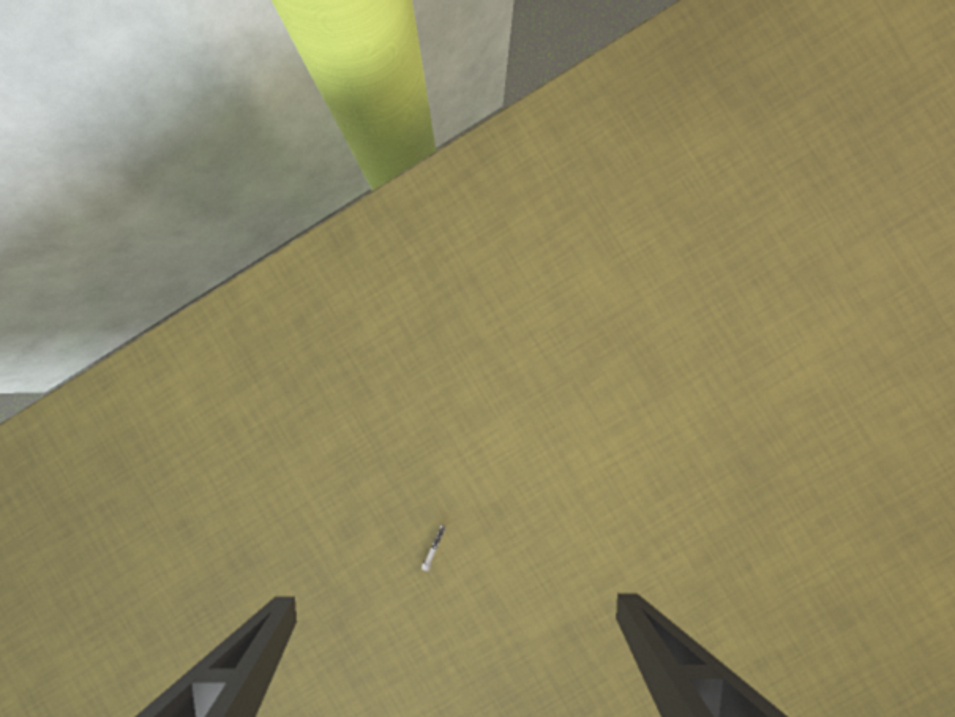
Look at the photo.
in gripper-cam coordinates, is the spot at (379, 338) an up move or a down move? Up.
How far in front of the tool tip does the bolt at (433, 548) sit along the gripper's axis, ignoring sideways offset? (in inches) 3.8 inches.
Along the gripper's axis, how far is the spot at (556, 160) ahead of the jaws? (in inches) 5.2 inches.
